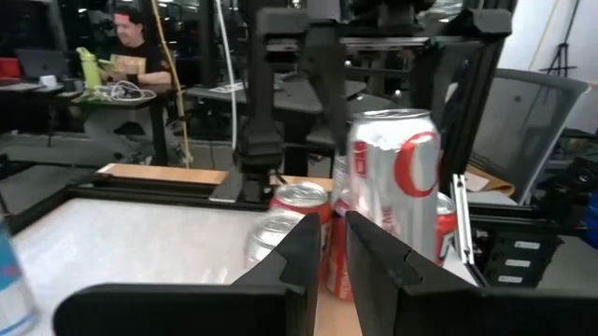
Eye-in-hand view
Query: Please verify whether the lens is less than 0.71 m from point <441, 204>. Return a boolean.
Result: True
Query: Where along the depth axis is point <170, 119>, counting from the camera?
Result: 2.20 m
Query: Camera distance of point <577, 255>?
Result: 1.81 m
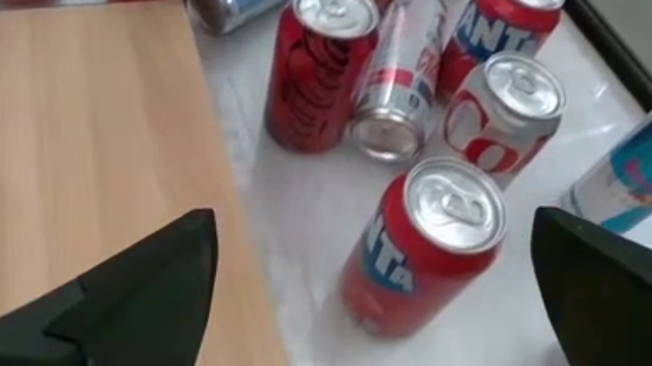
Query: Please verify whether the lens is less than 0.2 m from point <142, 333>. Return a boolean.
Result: True
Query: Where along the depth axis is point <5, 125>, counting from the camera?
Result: 0.33 m
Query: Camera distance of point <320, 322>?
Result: 0.35 m
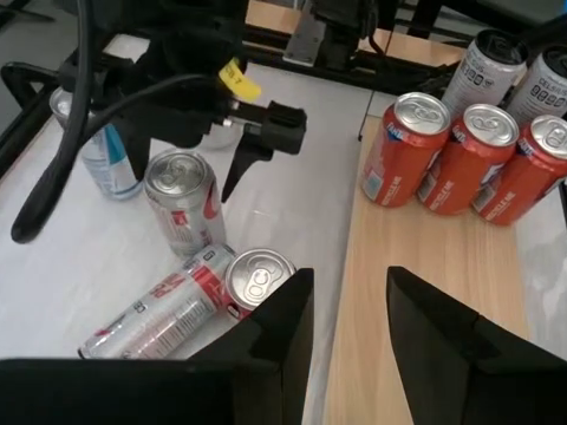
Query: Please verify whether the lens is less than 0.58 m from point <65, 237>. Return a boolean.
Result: True
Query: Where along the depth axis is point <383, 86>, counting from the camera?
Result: 0.61 m
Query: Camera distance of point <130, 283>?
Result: 0.42 m
